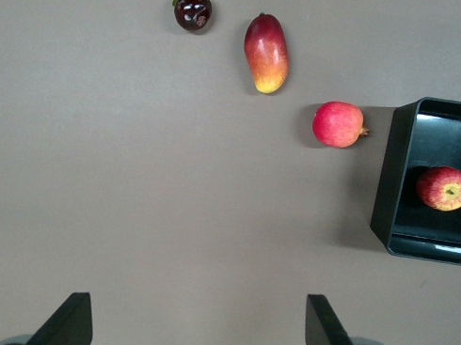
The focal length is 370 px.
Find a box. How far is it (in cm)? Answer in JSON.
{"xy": [396, 180], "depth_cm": 56.2}
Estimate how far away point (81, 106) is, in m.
0.650
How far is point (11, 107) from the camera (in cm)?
65.7
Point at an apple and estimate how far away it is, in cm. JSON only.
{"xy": [444, 188], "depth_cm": 57.2}
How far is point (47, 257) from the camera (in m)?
0.695
